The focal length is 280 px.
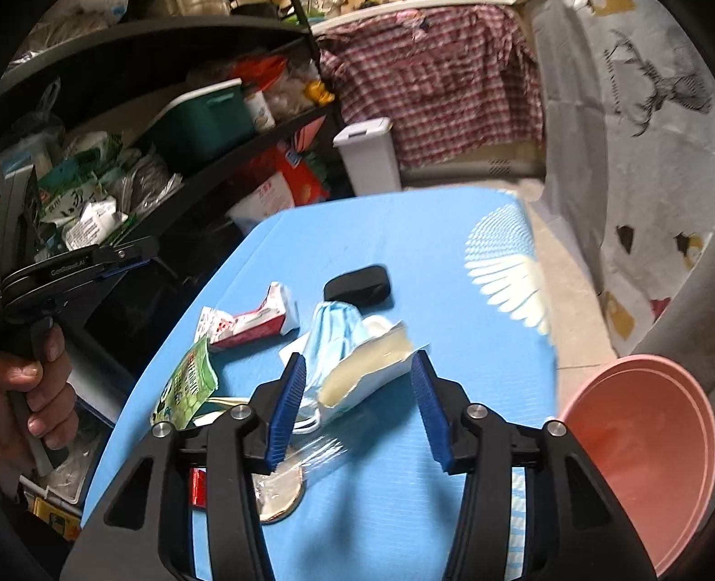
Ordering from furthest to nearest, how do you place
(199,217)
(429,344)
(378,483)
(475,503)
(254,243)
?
(199,217)
(254,243)
(429,344)
(378,483)
(475,503)

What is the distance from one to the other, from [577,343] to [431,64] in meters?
1.019

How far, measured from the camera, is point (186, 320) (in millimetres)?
361

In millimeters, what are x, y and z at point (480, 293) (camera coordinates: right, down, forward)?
(118, 3, 250)

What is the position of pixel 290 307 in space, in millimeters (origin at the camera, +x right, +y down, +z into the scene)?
(-68, 17, 278)

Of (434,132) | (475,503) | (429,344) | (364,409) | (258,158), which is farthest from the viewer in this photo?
(434,132)

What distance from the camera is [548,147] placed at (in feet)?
2.387

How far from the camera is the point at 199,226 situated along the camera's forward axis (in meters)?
0.589

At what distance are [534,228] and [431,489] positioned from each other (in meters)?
0.884

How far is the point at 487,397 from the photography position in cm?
17.7

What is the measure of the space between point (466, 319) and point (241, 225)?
0.555 meters

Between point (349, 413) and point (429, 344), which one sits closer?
point (349, 413)

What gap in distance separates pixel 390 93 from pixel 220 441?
1157 mm

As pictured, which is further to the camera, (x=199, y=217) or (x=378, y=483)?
(x=199, y=217)

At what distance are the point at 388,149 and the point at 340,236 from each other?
691 millimetres

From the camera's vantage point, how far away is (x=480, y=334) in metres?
0.219

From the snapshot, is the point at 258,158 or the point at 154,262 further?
the point at 258,158

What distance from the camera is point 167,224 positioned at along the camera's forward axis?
1.183 feet

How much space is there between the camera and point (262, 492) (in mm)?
158

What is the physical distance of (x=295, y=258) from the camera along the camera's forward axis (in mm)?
389

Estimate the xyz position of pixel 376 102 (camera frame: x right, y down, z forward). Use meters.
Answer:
(0.073, -0.743, 0.920)

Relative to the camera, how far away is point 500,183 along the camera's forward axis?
102.9cm

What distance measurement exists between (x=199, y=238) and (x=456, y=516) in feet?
2.201
